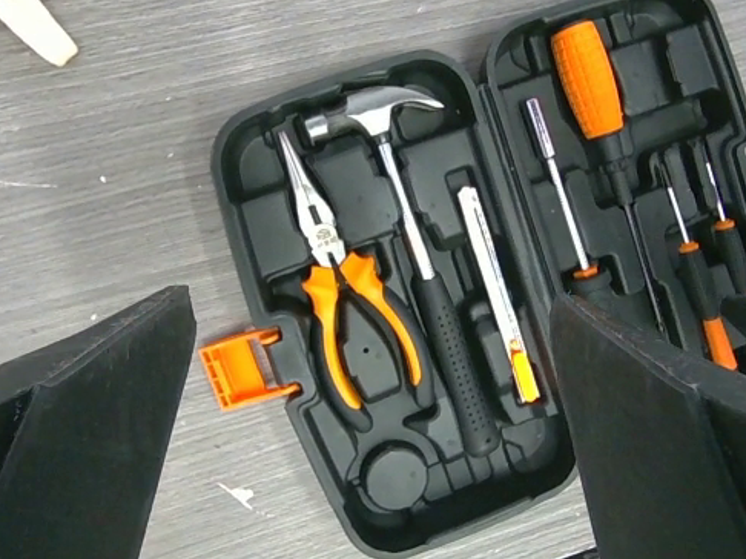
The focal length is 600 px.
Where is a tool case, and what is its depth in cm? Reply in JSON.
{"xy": [404, 487], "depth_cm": 33.0}
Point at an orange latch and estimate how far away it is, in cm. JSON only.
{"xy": [231, 364], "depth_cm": 32.5}
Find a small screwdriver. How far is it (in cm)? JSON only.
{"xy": [694, 272], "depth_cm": 34.6}
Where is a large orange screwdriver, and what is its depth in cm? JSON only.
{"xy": [585, 69], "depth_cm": 32.6}
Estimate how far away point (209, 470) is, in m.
0.331
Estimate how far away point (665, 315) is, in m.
0.352
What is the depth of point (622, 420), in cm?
10.5
